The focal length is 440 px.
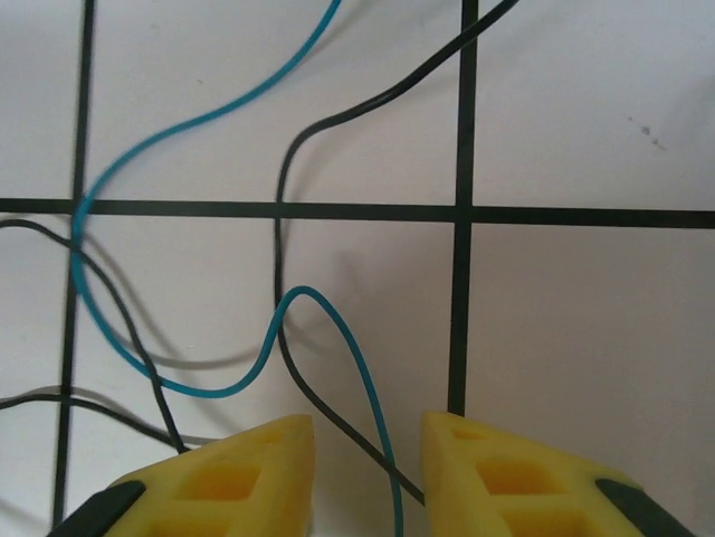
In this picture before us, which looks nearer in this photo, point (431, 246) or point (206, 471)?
point (206, 471)

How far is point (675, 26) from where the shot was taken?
98 millimetres

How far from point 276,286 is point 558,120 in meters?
0.08

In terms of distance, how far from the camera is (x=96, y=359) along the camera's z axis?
114 millimetres

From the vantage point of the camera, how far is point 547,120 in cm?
10.1

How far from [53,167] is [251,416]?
8.5 centimetres

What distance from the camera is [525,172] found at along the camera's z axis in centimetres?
10.1

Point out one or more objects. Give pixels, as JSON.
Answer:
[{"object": "black cable", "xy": [277, 224]}]

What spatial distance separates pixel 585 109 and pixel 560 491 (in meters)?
0.08

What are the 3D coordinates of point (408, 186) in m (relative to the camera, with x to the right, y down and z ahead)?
(0.012, -0.021, 0.105)

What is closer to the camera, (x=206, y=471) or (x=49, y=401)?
(x=206, y=471)

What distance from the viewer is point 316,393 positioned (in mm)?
106

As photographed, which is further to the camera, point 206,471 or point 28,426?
point 28,426

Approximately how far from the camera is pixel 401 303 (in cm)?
10.4

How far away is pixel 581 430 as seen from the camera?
0.321 feet

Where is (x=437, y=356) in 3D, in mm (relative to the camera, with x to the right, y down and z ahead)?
(19, 19, 103)

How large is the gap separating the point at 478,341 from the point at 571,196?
0.04 meters

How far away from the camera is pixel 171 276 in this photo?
112 mm
